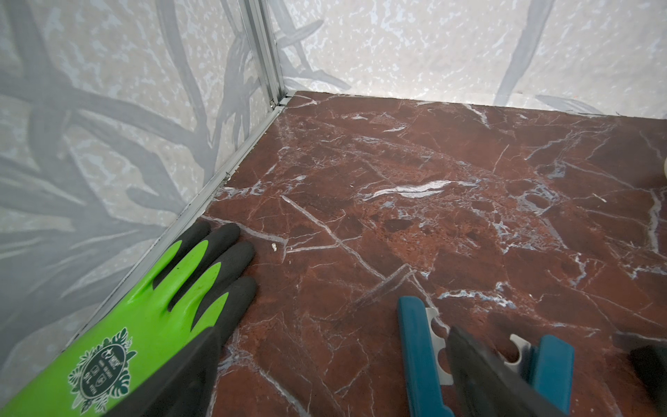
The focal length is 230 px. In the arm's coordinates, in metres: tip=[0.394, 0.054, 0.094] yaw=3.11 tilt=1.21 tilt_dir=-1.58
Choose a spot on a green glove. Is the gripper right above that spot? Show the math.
Green glove: pixel (184, 299)
Spot straight below the gripper: (339, 377)
Error right in the image: about -0.116 m
Error up in the image: about 0.045 m
Image right, in the arm's axes = (cos(yaw), sin(yaw)) = (cos(3.11), sin(3.11)) = (-1.000, 0.032)
Image up, in the arm's axes = (-sin(yaw), cos(yaw)) = (-0.032, -1.000)
Move = error right * image right + error up * image up = -0.116 * (-1.000, 0.032) + 0.045 * (-0.032, -1.000) = (0.115, -0.049) m
Goal = tip + move = (0.394, 0.054) + (0.115, -0.049) = (0.509, 0.005) m
Distance to move = sqrt(0.115^2 + (-0.049)^2) = 0.125 m
Lined up (within 0.02 m)? 0.125 >= 0.02, so no
